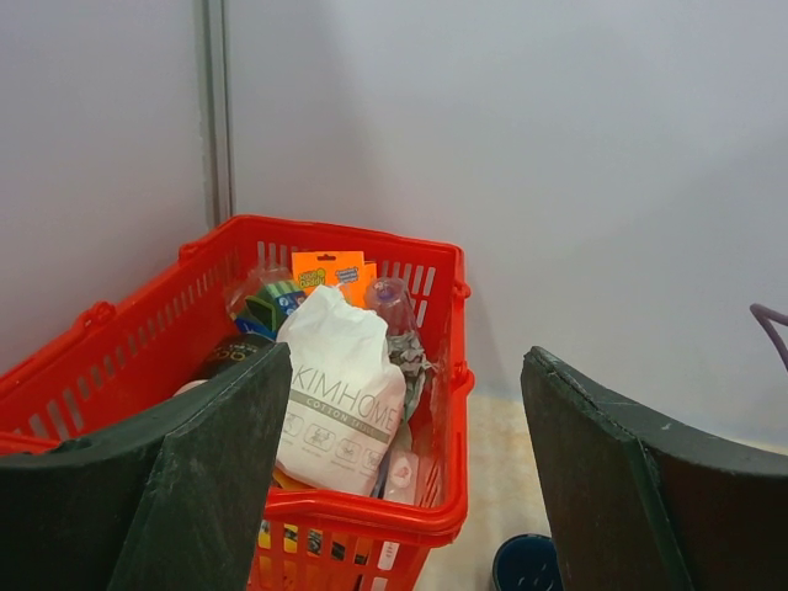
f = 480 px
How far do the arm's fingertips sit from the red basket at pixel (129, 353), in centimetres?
~38.0 centimetres
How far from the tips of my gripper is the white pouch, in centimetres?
~25.9 centimetres
